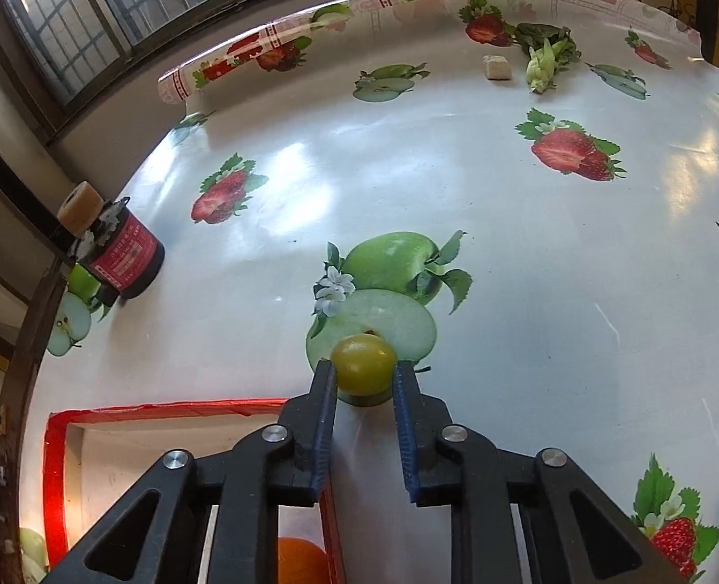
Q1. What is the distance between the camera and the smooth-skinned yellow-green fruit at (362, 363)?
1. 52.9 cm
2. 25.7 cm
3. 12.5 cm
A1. 3

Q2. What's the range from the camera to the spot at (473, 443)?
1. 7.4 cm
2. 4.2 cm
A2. 1

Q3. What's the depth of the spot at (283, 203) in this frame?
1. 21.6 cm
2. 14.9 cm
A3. 1

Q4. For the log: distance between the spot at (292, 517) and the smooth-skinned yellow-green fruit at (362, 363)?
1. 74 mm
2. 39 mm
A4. 1

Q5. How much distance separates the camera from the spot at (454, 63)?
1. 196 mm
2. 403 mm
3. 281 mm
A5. 3

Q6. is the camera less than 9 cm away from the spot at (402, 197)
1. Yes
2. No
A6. 2

